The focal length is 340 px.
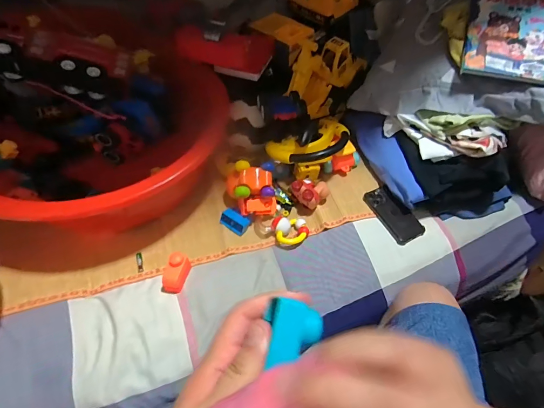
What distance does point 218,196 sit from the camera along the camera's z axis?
31.12 inches

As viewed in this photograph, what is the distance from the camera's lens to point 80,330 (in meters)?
0.617

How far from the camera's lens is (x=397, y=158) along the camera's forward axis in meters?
0.750

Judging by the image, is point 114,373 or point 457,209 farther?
point 457,209

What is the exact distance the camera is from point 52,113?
2.719 ft

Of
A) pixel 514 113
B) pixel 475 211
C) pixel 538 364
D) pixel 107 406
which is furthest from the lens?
pixel 538 364

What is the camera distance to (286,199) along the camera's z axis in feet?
2.552

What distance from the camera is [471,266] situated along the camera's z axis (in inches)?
28.78

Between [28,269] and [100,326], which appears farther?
[28,269]

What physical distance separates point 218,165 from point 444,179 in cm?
51.0

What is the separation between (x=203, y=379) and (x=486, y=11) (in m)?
0.863

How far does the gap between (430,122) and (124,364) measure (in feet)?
2.459

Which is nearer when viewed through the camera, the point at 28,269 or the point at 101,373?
the point at 101,373

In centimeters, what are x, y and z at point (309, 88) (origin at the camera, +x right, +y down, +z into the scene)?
(10.4, -31.0, 89.6)

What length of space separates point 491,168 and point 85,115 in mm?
929

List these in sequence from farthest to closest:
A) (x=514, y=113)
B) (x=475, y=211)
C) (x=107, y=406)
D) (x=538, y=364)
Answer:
1. (x=538, y=364)
2. (x=475, y=211)
3. (x=514, y=113)
4. (x=107, y=406)

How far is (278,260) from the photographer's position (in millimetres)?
698

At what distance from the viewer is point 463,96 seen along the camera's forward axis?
0.670 meters

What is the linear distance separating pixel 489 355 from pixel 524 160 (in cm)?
54.6

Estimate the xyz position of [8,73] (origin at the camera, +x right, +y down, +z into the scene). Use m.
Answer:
(-0.554, -0.278, 0.774)

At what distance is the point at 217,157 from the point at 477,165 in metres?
0.582

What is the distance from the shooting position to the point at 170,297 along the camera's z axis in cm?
65.0

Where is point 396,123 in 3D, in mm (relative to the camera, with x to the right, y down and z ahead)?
(297, -190, 771)
